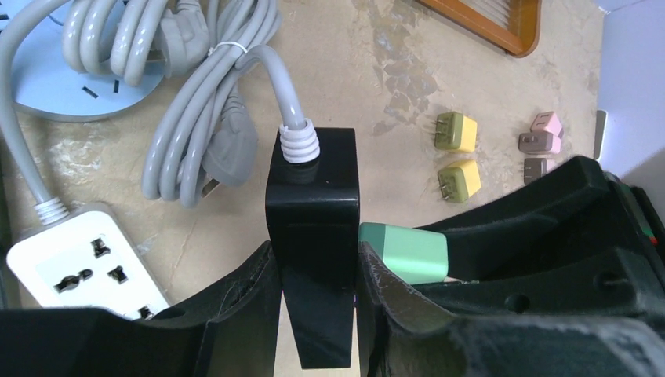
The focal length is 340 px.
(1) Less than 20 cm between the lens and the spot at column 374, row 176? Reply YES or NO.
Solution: NO
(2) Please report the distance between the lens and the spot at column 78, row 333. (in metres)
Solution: 0.03
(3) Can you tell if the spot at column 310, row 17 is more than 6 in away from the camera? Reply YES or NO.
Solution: YES
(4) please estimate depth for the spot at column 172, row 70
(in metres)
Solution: 0.19
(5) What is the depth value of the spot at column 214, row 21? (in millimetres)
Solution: 219
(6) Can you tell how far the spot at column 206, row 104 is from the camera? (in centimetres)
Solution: 19
